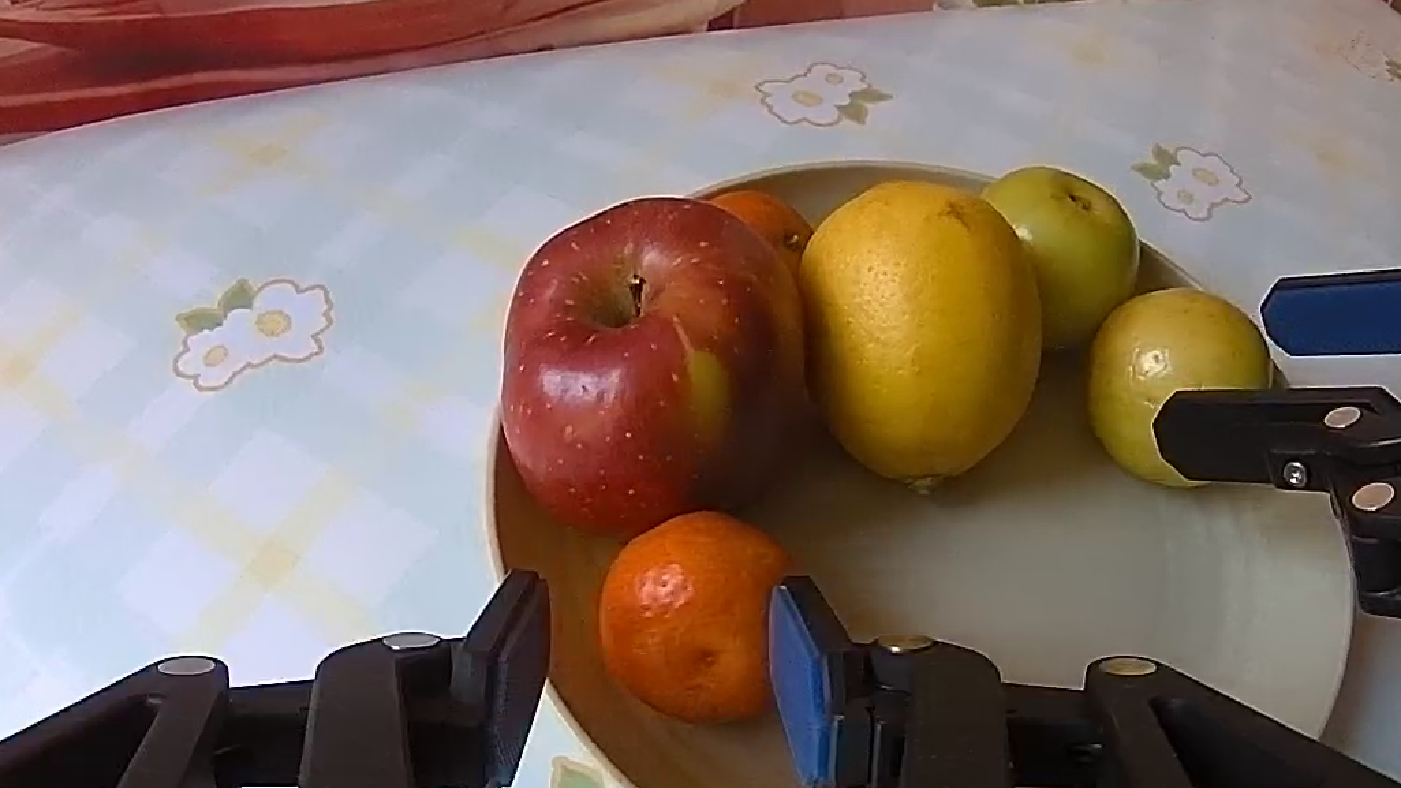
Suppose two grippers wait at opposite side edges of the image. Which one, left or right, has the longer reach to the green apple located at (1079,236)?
Left
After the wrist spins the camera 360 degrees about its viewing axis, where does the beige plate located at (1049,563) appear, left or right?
Right
